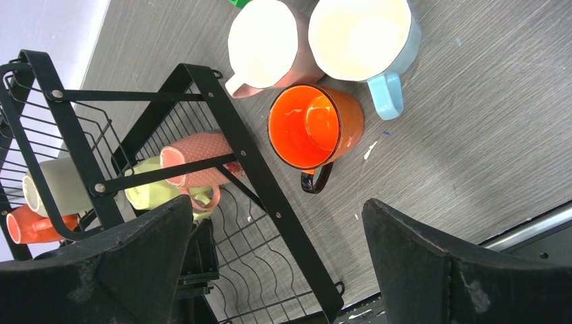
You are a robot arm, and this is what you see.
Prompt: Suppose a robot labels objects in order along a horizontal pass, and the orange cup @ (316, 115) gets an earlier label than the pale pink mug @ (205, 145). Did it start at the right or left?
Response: right

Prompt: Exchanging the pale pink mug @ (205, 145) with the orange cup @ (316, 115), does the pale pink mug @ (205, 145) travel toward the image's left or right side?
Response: right

